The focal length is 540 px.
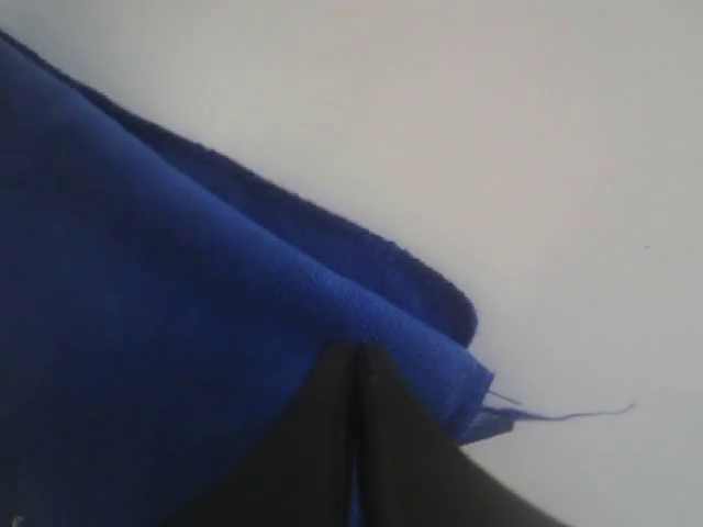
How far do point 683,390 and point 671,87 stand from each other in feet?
0.28

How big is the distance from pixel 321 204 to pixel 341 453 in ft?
0.34

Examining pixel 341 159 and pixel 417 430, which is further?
pixel 341 159

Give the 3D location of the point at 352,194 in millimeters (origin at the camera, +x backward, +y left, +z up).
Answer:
(-171, -1, 14)

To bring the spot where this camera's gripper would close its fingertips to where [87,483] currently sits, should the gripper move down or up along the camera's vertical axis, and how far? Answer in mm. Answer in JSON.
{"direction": "down", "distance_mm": 40}

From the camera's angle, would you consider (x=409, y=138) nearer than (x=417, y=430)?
No

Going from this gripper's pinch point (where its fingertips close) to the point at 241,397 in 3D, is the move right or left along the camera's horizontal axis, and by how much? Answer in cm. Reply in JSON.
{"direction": "left", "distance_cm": 3.3}

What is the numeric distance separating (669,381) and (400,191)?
0.300ft

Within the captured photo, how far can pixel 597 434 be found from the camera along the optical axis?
152mm

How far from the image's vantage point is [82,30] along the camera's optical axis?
0.20 meters

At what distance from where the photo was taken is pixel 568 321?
0.16 meters

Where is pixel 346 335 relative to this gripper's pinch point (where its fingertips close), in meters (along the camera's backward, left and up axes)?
(-0.028, 0.003, 0.007)

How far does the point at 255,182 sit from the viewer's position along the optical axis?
170 mm

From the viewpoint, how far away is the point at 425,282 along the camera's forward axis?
0.16 metres

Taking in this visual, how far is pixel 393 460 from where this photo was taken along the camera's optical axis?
7.3 cm

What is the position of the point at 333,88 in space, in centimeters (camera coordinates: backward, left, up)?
(-17.6, 0.6, 4.9)

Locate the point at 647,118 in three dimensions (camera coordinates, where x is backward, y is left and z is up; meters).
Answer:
(-0.157, -0.085, 0.035)

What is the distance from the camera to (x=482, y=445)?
157 millimetres

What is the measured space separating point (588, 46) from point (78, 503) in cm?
20.6

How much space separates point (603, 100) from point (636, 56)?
1.6 cm

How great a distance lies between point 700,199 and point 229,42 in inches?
6.02

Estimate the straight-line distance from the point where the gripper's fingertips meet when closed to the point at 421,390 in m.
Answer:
0.03

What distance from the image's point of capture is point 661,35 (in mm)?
159

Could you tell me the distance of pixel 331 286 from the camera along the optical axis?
0.15m

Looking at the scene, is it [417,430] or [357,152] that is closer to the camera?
[417,430]
